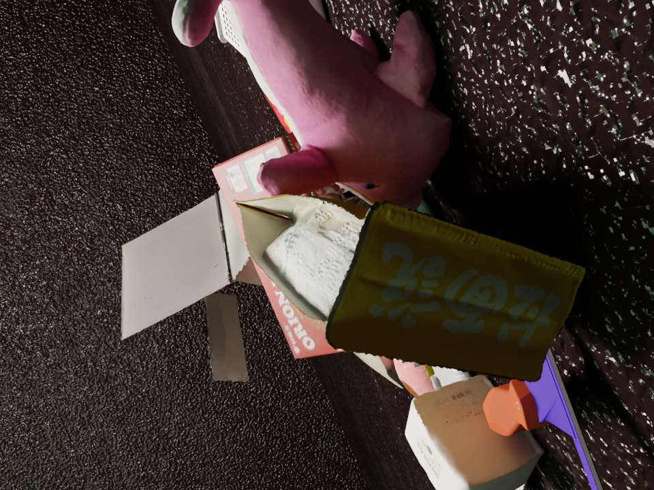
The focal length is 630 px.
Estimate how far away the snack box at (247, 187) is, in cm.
68.0
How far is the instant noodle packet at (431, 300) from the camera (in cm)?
43.9
